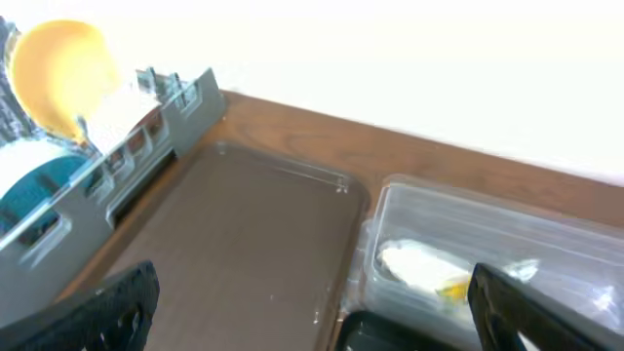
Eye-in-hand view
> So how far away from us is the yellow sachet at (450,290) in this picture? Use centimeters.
Its depth is about 35.7 centimeters.
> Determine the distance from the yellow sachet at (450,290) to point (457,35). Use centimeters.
That's roughly 35.0 centimeters.
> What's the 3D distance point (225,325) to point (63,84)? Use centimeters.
42.5 centimeters
